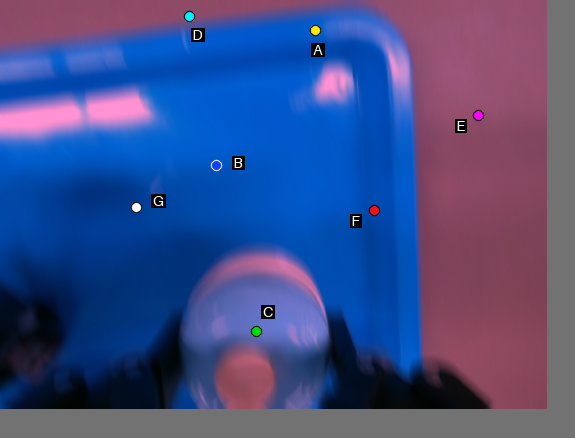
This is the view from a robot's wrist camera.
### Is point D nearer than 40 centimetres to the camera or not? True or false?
true

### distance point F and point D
The segment joining point F and point D has a length of 17.1 centimetres.

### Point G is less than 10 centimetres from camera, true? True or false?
false

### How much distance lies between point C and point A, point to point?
Going straight from point C to point A covers 15.5 centimetres.

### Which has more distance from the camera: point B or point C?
Given point C and point B, the farther one from the lens is point B.

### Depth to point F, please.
Relative to the camera, point F sits at a depth of 22.9 centimetres.

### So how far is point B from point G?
A string stretched from point B to point G would measure 6.4 centimetres.

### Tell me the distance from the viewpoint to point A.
The range from the camera to point A is 18.4 centimetres.

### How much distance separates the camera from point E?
From the viewpoint of this photo, point E is 22.5 centimetres away.

